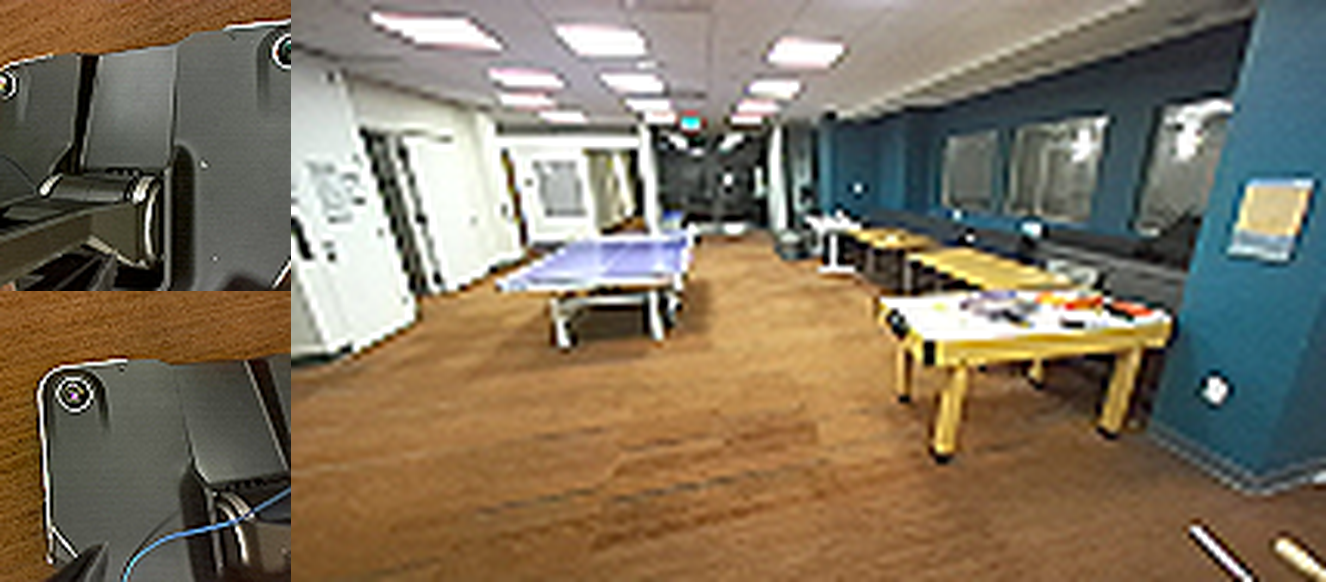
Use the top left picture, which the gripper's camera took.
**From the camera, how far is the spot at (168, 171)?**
0.386 m from the camera.

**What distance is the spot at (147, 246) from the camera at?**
Roughly 0.352 m from the viewpoint.

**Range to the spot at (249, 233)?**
Roughly 0.380 m from the viewpoint.

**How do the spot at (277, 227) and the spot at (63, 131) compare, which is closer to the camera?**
I'd say the spot at (277, 227).

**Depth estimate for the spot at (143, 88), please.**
It's roughly 0.523 m from the lens.

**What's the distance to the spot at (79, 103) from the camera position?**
Approximately 0.536 m.

